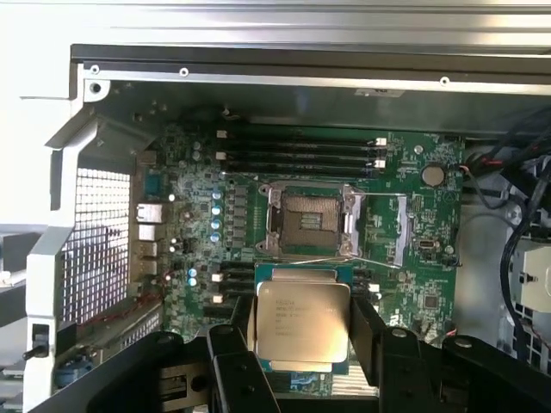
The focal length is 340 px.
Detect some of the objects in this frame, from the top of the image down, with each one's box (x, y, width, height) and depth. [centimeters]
black cable: [476, 107, 75, 56]; 30.4 cm
green motherboard: [140, 122, 324, 220]; 33.0 cm
black cable: [466, 126, 85, 51]; 30.3 cm
silver CPU socket: [257, 181, 107, 77]; 33.2 cm
black cable: [462, 183, 64, 34]; 32.8 cm

